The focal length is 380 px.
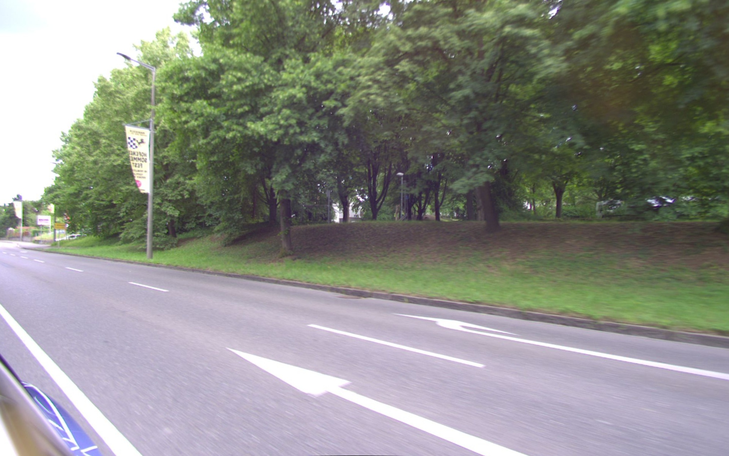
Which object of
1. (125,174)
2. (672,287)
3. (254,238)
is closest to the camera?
(672,287)

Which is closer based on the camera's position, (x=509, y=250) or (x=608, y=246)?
(x=608, y=246)

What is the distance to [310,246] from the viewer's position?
18.9 meters

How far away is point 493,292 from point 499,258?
3818 millimetres

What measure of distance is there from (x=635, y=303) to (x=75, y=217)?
58.6 metres

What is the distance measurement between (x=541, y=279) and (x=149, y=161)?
21.7m

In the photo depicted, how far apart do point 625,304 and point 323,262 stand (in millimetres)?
10608

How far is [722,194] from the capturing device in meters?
19.4

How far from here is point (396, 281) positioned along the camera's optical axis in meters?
11.0

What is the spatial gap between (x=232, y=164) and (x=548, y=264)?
14766mm

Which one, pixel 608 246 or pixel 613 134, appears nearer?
pixel 613 134

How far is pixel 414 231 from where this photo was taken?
1697 centimetres

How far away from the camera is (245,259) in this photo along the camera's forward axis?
19.2 m

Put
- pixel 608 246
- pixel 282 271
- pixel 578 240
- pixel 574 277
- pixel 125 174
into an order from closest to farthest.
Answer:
pixel 574 277
pixel 608 246
pixel 578 240
pixel 282 271
pixel 125 174

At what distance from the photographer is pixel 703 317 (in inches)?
227

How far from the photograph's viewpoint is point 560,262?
10835mm

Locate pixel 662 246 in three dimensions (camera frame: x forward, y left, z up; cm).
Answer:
(1017, -815, -52)

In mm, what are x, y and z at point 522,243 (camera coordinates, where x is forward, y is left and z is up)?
(12679, -5464, -554)

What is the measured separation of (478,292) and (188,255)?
20.7m

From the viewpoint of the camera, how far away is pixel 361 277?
1164cm

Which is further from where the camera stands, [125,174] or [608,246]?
[125,174]

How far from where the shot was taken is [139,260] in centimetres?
2285

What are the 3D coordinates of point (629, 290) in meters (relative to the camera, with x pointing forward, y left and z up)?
(7.89, -5.64, -1.29)
